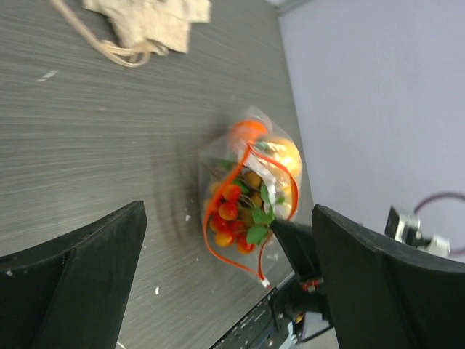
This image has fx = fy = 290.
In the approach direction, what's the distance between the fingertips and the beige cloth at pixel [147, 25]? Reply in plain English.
About 0.298 metres.

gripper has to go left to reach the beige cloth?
Yep.

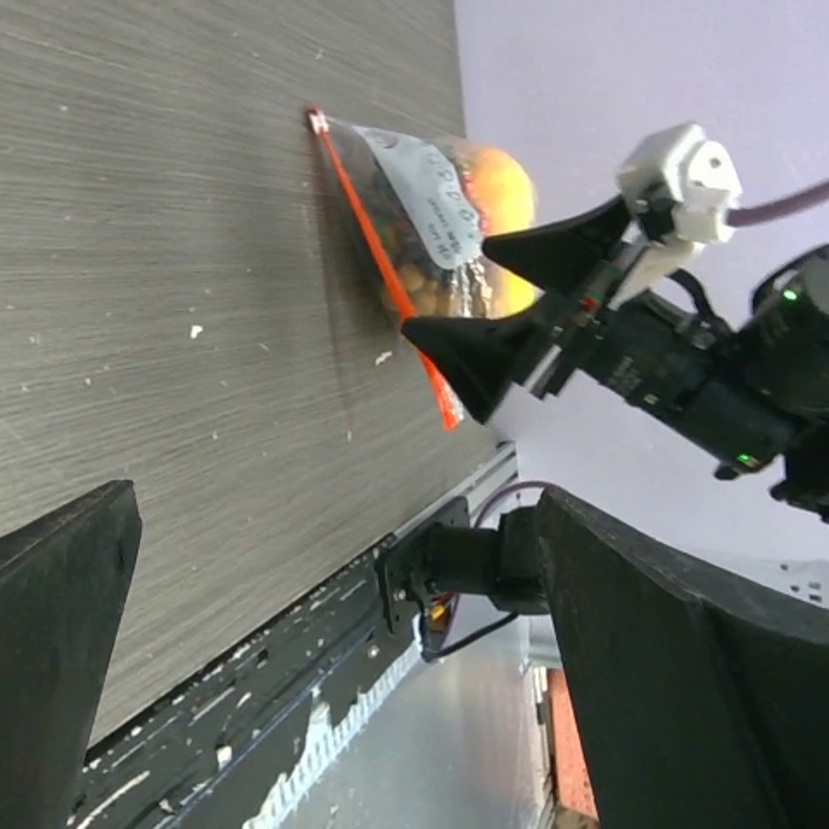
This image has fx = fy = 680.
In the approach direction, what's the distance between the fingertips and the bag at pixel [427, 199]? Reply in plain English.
About 0.364 metres.

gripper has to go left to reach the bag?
Nope.

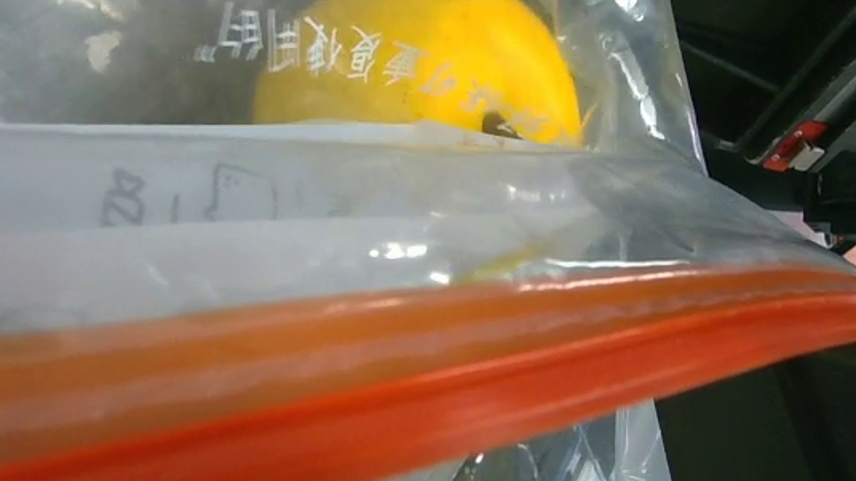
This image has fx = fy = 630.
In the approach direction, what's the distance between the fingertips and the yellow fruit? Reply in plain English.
About 0.028 metres.

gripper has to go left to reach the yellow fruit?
Yep.

